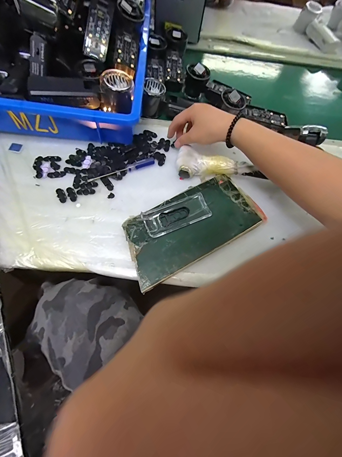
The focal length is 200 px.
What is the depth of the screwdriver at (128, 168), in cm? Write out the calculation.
Edge pixels: (86, 182), (154, 159)
Physical size across the view: about 13.1 cm
Size in the image = sqrt((154 - 86)^2 + (182 - 159)^2) = 72 px
Distance = focal length * physical size / size in the image = 200 * 13.1 / 72 = 36.4 cm
